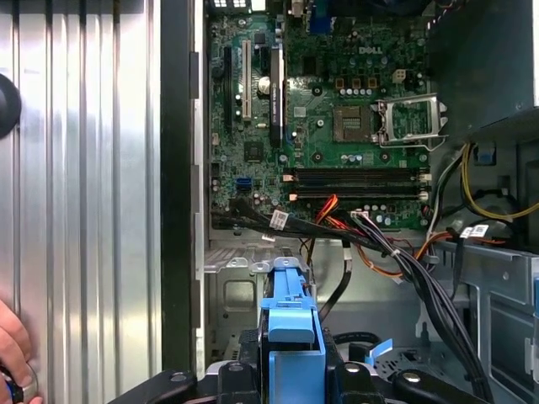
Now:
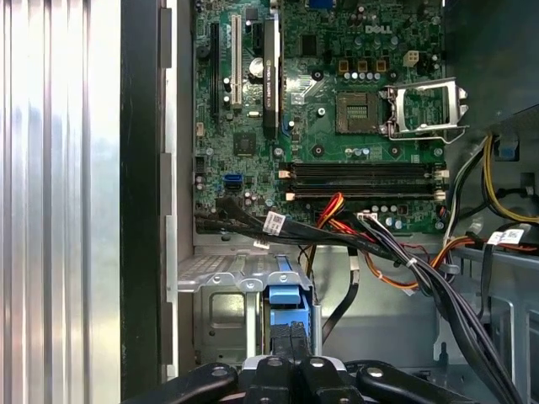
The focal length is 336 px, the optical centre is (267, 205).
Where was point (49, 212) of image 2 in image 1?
[84, 211]
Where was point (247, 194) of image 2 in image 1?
[256, 195]
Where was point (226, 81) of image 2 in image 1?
[237, 97]
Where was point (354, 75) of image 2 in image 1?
[349, 91]
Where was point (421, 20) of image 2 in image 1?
[408, 42]
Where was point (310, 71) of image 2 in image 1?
[310, 87]
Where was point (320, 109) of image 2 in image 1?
[319, 121]
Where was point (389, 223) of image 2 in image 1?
[379, 220]
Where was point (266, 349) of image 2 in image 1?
hidden
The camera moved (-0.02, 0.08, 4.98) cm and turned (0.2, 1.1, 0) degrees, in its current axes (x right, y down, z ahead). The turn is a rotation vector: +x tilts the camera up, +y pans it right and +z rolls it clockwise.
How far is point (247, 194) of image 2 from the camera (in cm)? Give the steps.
Match in image 1: (256, 195)
Lens distortion: small
With the camera's turn undone = (256, 195) rotated by (-0.2, -1.1, 0) degrees = (250, 196)
Parallax in x = 250 - 247 = 3 px, too small to triangulate
Estimated depth: about 31.5 cm
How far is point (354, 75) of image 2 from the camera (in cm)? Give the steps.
Match in image 1: (349, 91)
Lens distortion: small
With the camera's turn undone = (349, 91) rotated by (-0.2, -1.1, 0) degrees = (342, 93)
Parallax in y = 93 - 75 = 18 px
Pixels from centre = 93 - 205 = -112 px
Depth = (focal length * move down - pixels from centre * move ahead) / parallax = (336 * 0.08 - (-112) * 4.98) / 18 = (26.88 - (-557.76)) / 18 = 584.64 / 18 = 32.5 cm
